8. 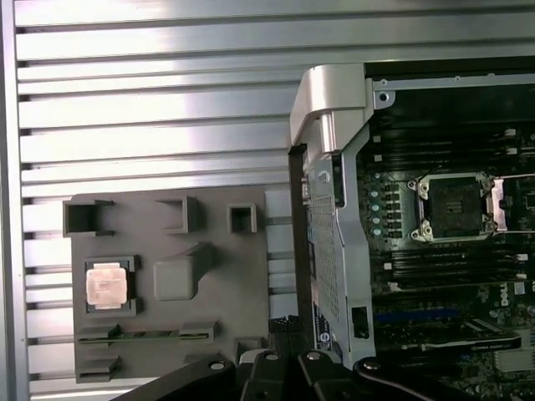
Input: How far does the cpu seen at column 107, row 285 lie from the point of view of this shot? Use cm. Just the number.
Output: 35
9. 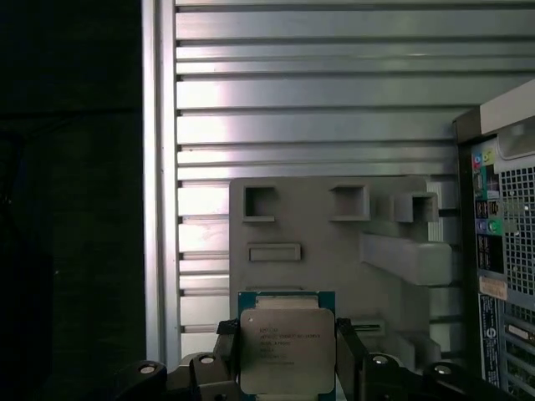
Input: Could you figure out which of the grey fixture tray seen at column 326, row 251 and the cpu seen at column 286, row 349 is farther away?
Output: grey fixture tray
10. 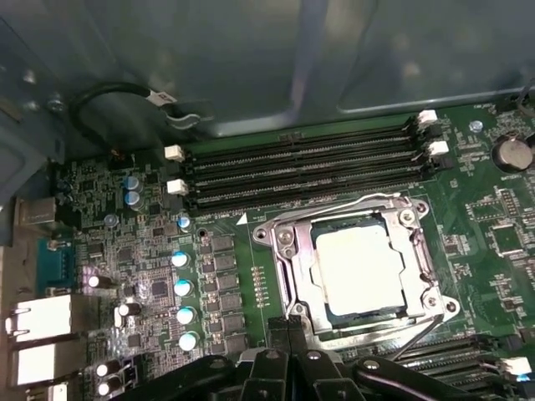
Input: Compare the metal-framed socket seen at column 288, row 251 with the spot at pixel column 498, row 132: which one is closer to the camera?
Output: metal-framed socket seen at column 288, row 251
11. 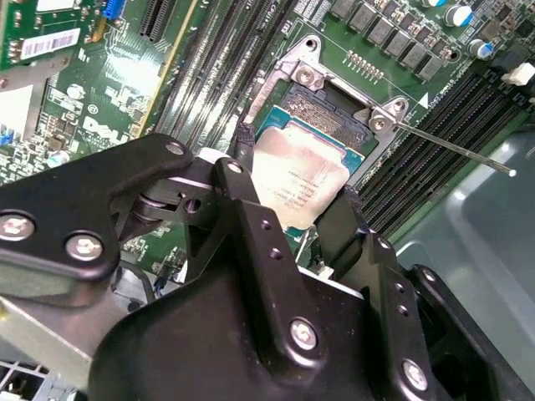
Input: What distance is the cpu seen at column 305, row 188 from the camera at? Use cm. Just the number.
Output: 15
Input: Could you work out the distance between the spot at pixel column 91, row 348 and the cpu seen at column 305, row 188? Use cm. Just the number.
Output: 10
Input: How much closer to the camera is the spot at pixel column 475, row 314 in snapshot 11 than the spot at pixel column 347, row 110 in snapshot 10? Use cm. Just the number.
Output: 5
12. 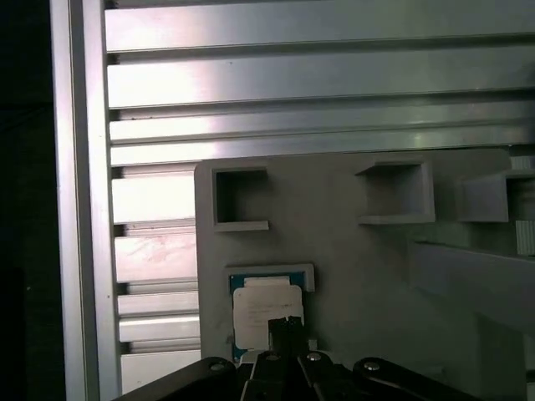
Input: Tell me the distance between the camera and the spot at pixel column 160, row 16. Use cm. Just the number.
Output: 23
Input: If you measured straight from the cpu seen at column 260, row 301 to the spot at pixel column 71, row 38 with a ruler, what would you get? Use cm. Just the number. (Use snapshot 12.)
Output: 22
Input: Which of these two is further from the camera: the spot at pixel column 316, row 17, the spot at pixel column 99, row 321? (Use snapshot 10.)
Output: spot at pixel column 99, row 321
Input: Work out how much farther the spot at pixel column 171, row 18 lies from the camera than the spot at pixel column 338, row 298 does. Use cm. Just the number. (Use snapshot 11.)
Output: 7
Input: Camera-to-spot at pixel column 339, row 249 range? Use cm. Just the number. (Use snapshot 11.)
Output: 13
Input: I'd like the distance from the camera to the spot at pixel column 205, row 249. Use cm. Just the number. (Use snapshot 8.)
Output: 34
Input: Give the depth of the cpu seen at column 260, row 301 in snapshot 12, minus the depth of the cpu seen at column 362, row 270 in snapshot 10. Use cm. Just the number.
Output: 3
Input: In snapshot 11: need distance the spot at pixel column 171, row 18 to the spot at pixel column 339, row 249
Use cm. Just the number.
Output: 13
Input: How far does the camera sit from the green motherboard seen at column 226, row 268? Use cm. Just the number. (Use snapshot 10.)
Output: 17
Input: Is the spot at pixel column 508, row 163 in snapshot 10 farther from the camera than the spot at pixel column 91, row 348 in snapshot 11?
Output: Yes
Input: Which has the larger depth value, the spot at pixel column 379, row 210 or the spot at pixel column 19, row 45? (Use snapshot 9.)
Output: spot at pixel column 19, row 45
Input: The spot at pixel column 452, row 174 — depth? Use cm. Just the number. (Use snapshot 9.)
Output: 37
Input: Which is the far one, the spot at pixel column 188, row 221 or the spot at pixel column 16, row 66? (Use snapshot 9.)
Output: spot at pixel column 16, row 66
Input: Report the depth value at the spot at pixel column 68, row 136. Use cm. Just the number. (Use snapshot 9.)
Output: 120
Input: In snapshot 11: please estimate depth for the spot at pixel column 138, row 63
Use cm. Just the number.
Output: 17
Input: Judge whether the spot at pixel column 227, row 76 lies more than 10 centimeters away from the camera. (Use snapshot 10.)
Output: Yes
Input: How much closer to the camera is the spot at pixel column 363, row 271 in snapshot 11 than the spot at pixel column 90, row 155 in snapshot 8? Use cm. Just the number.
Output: 27
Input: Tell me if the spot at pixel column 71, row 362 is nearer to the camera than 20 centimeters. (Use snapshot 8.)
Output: No
